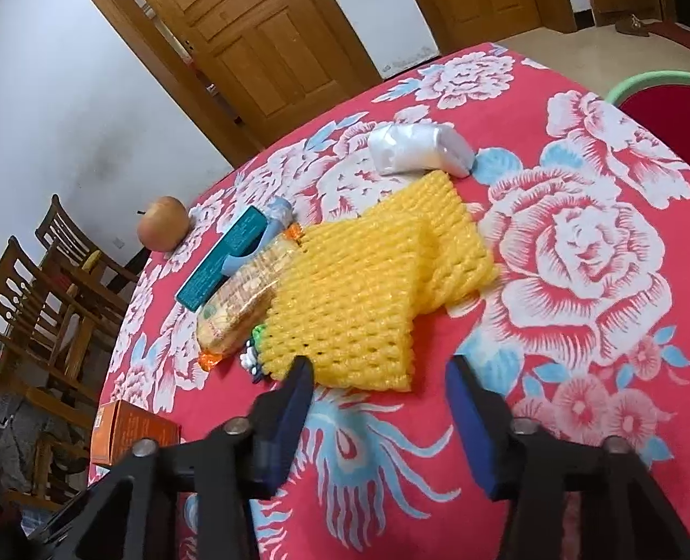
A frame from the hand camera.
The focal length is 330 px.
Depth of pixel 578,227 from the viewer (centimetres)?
I'd estimate 12.4 centimetres.
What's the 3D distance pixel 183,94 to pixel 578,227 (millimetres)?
approx 1894 millimetres
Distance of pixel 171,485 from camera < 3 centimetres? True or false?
false
